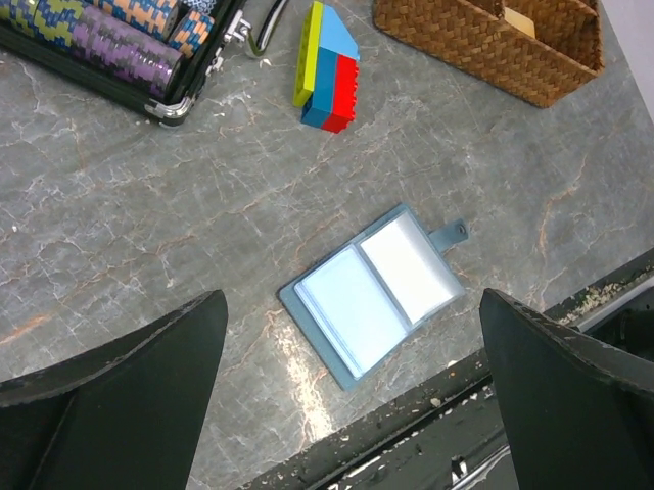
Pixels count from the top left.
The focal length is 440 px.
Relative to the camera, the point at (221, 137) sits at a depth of thirty-eight centimetres.
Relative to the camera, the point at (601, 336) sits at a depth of fifty centimetres.
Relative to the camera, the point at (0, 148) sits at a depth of thirty-two centimetres.
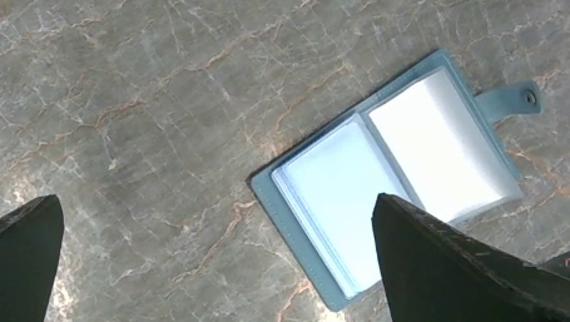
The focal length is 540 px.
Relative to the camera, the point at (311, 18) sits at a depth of thirty-five centimetres.
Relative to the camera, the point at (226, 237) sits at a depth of thirty-four centimetres.
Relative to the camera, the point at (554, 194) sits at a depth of forty centimetres.
